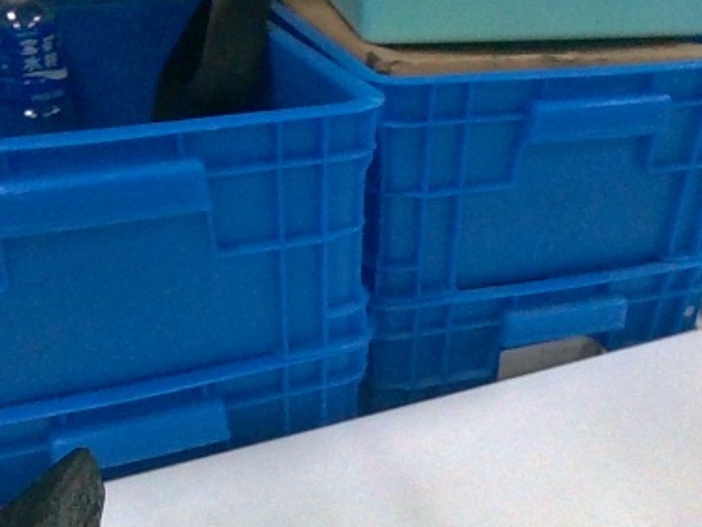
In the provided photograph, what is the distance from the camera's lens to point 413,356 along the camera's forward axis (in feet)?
1.819

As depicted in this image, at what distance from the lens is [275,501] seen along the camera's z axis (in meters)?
0.429

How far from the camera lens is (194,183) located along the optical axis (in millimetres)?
385

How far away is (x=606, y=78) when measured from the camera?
0.501 m

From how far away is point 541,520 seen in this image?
417mm

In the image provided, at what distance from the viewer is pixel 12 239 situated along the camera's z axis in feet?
1.248

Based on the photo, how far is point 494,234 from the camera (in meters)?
0.532

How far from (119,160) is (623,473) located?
0.339 metres

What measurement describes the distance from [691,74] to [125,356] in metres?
0.416

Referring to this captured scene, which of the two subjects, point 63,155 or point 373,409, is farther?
point 373,409

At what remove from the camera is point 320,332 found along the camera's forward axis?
0.475 meters

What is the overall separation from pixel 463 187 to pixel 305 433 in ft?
0.630

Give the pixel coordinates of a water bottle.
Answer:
[23,46]

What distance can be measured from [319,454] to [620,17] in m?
0.389

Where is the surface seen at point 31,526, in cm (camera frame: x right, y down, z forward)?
(-3.5, 2.9, 8.1)

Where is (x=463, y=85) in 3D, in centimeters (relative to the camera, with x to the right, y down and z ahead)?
(6.9, -10.9, 47.3)

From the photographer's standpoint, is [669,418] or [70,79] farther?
[70,79]

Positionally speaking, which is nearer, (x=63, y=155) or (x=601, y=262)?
(x=63, y=155)
